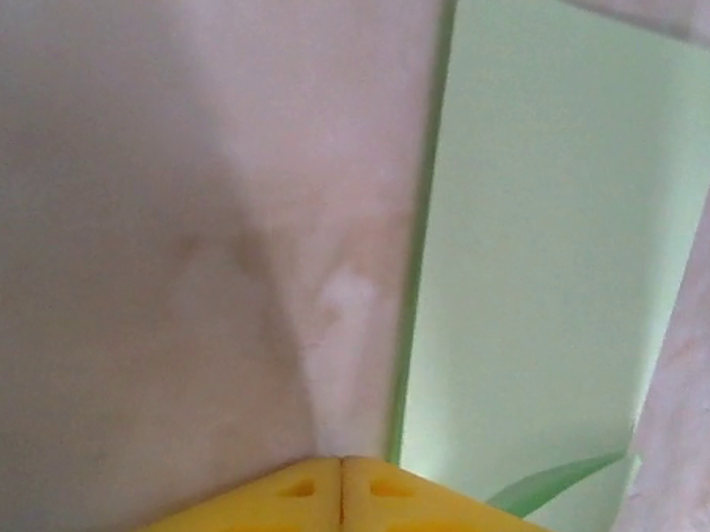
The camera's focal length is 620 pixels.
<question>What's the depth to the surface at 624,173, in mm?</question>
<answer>136 mm</answer>
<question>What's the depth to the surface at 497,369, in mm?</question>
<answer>120 mm</answer>
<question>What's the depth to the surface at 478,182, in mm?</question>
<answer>101 mm</answer>
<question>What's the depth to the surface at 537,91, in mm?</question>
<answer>106 mm</answer>
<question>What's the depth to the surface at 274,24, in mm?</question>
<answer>69 mm</answer>
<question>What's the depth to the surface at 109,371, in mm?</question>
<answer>66 mm</answer>
